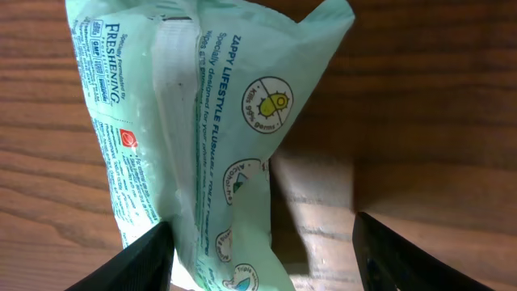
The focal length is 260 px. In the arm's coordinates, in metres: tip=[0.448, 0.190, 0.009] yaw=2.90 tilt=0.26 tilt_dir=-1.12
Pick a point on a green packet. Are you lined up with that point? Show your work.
Green packet: at (202, 69)
Spot straight below the gripper: (255, 240)
Offset right in the image ≈ -0.011 m
Offset up in the image ≈ 0.059 m
Image right, in the arm's axes = (cos(yaw), sin(yaw)) = (cos(2.90), sin(2.90)) = (-0.971, 0.239)
Image up, in the arm's axes = (-sin(yaw), cos(yaw)) = (-0.239, -0.971)
Move = offset right · image right + offset up · image up = -0.011 · (-0.971, 0.239) + 0.059 · (-0.239, -0.971) = (-0.003, -0.060) m
New position = tip + move = (0.448, 0.190) + (-0.003, -0.060) = (0.445, 0.130) m
Length of the move = √((-0.003)² + (-0.060)²) = 0.060 m
Lined up (within 0.02 m)? 0.060 ≥ 0.02, so no
